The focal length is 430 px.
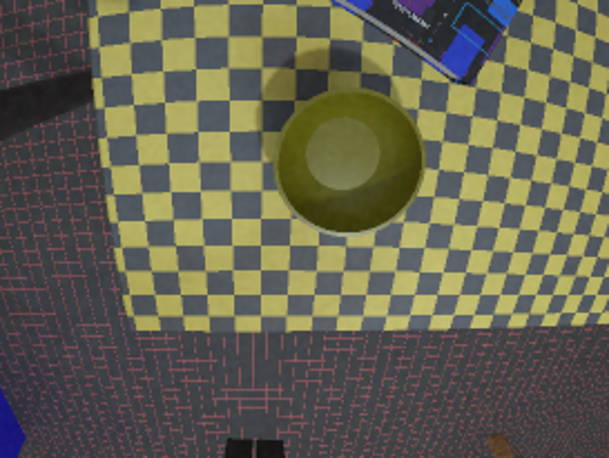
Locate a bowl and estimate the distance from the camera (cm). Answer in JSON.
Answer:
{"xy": [349, 161], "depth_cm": 30.0}

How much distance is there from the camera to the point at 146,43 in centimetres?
25.5

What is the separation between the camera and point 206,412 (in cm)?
152.6

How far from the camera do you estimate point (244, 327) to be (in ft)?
1.16

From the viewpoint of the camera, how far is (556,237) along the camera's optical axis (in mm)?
347

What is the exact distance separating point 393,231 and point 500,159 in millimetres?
104

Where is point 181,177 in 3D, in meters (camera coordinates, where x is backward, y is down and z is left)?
(-0.296, -0.038, 0.086)

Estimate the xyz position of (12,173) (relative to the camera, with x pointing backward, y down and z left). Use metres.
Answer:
(-1.073, -0.201, 0.861)

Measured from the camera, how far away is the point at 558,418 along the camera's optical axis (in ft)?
5.91

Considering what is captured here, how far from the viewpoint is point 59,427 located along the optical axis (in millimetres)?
1510

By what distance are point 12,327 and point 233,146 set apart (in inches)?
58.00

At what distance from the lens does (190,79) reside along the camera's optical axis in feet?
0.88

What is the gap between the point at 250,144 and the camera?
0.958 feet
